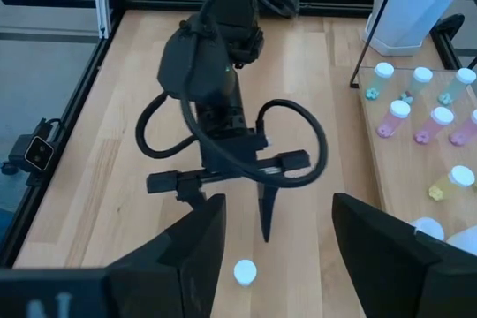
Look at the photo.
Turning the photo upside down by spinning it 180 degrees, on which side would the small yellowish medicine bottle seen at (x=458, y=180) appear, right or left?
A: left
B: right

A

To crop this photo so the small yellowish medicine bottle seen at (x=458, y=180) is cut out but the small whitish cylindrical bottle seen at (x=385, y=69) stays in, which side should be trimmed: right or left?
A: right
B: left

A

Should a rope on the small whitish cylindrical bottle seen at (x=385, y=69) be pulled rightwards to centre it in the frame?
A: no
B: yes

A

